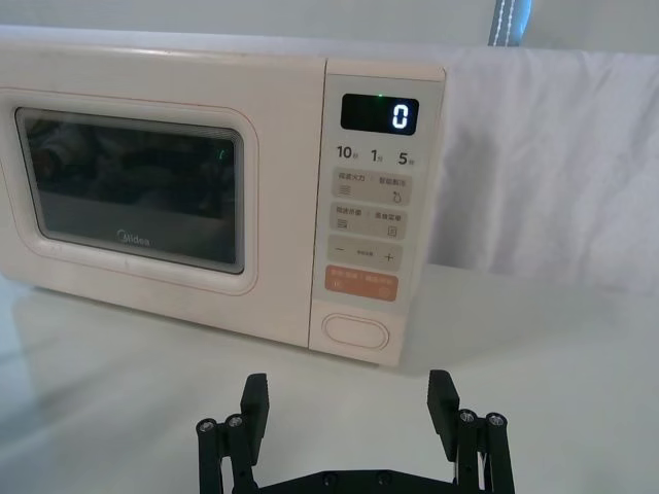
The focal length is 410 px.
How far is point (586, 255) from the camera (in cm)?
63.0
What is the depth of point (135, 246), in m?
0.383
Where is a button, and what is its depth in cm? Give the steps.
Position in the image: (348, 329)
Edges: (322, 325), (389, 338)
Size in pixels = √((389 − 322)² + (338 − 325)²) = 68 px
True size ≈ 5.8 cm
Distance from the camera = focal length × true size / size in pixels = 410 × 5.8 / 68 = 35.0 cm
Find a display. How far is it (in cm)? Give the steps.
Position in the image: (381, 113)
Edges: (342, 110), (416, 117)
Size in pixels = √((416 − 342)² + (117 − 110)²) = 74 px
True size ≈ 5.1 cm
Distance from the camera = focal length × true size / size in pixels = 410 × 5.1 / 74 = 28.3 cm
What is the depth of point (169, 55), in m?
0.299
